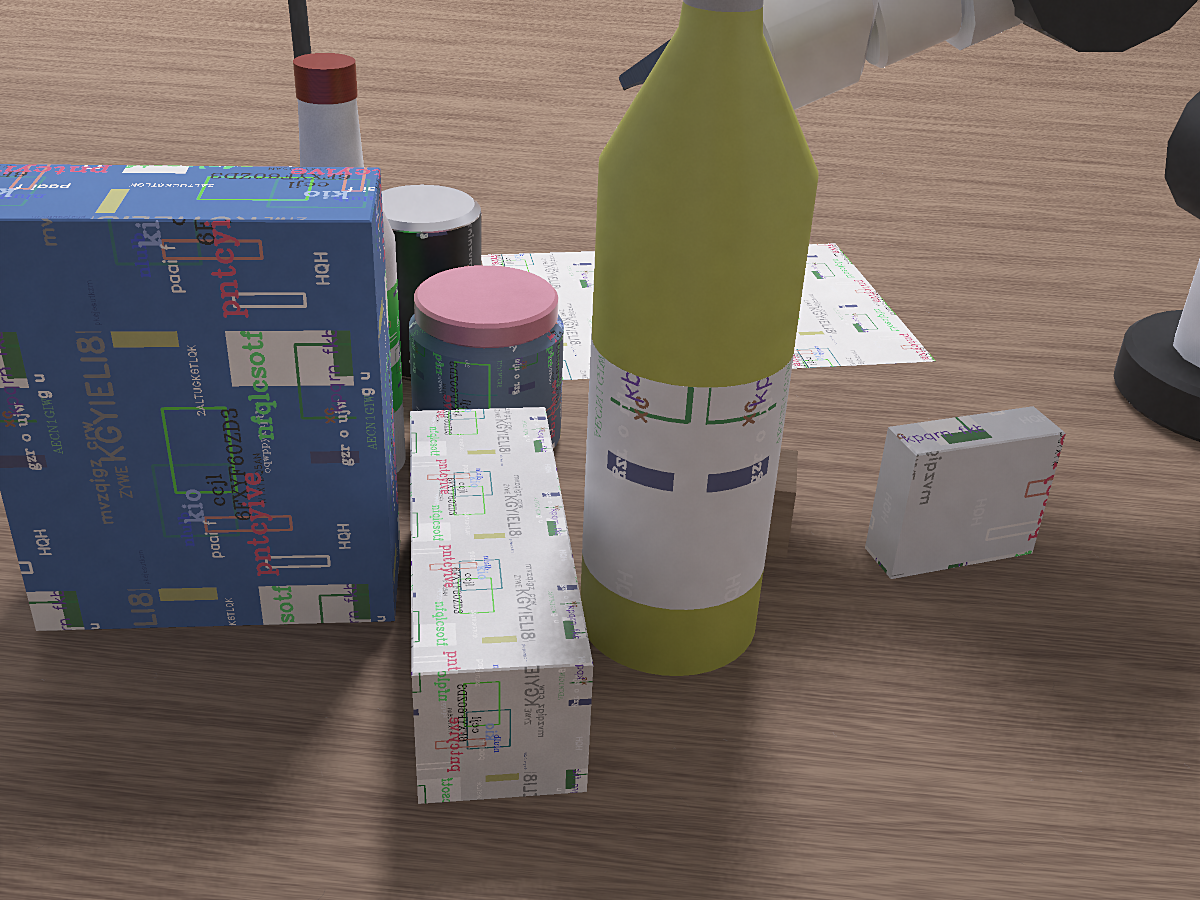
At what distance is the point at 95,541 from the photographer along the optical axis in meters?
0.569

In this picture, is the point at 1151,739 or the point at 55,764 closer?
the point at 55,764

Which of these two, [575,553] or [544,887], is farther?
[575,553]

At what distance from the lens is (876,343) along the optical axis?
889mm

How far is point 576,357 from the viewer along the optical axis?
33.52 inches

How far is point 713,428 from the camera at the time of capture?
514 millimetres

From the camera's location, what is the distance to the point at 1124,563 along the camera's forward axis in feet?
2.219

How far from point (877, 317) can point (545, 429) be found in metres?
0.385

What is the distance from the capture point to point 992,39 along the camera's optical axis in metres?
1.675

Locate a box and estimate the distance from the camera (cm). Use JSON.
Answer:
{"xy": [494, 611], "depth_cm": 50.8}

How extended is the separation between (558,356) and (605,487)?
0.583 feet

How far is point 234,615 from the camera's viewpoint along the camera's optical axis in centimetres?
59.8

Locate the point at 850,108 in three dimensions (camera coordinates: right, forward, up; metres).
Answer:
(0.277, 1.377, 0.377)

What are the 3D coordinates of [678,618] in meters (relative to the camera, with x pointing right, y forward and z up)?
(0.036, 0.567, -0.077)

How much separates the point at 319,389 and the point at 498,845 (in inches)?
8.06

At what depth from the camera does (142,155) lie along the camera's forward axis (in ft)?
3.789

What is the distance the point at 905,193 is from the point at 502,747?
810mm

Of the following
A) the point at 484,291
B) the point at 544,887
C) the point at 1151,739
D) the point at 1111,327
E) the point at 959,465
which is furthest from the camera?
the point at 1111,327
